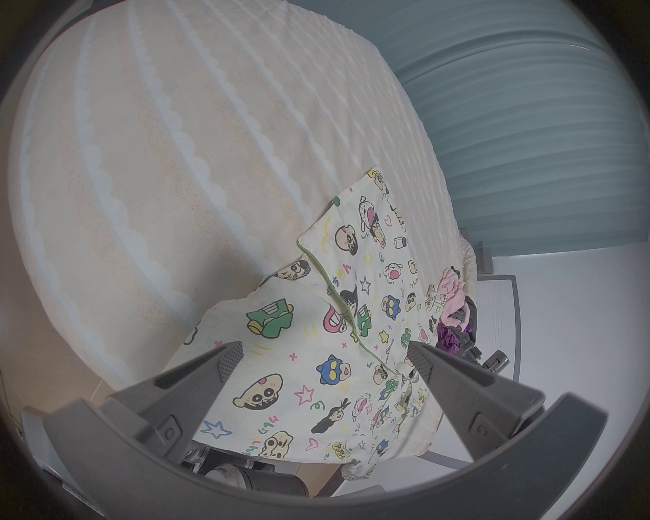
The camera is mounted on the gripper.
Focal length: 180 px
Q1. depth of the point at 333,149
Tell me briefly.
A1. From the viewpoint of this photo, the point at 333,149 is 24.0 cm away.

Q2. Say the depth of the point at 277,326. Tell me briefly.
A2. The point at 277,326 appears at a camera distance of 15.9 cm.

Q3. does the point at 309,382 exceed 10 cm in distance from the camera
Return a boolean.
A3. true

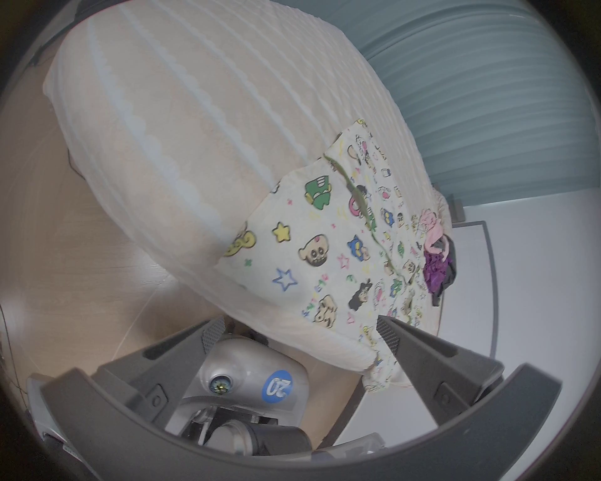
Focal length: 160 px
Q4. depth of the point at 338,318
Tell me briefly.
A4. From the viewpoint of this photo, the point at 338,318 is 22.2 cm away.

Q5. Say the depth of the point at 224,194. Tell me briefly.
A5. The point at 224,194 appears at a camera distance of 14.2 cm.

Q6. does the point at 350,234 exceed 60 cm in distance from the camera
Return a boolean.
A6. false

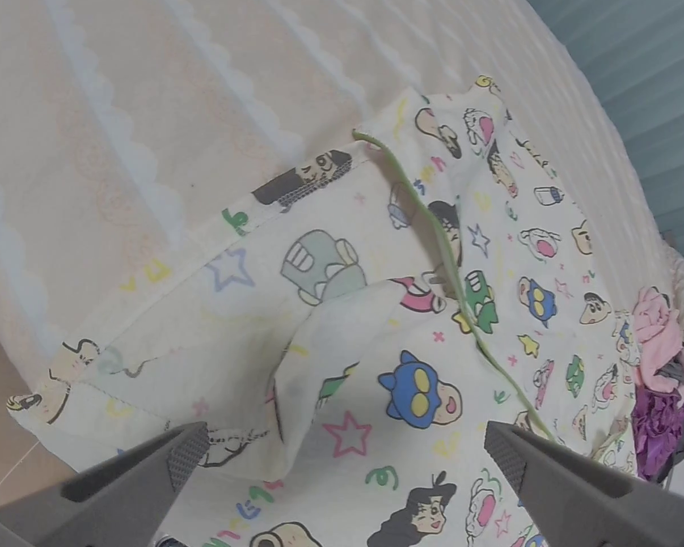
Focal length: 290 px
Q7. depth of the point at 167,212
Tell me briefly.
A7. From the viewpoint of this photo, the point at 167,212 is 12.9 cm away.

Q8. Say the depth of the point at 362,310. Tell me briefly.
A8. The point at 362,310 appears at a camera distance of 15.2 cm.

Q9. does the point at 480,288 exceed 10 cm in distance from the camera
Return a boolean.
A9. true

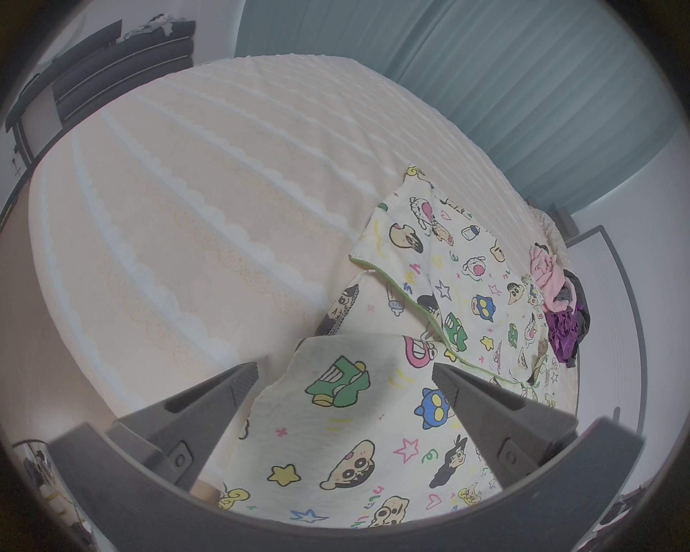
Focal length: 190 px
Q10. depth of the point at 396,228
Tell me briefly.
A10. From the viewpoint of this photo, the point at 396,228 is 18.4 cm away.

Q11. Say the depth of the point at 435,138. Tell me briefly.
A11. The point at 435,138 appears at a camera distance of 45.9 cm.

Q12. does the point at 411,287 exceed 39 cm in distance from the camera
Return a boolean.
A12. false

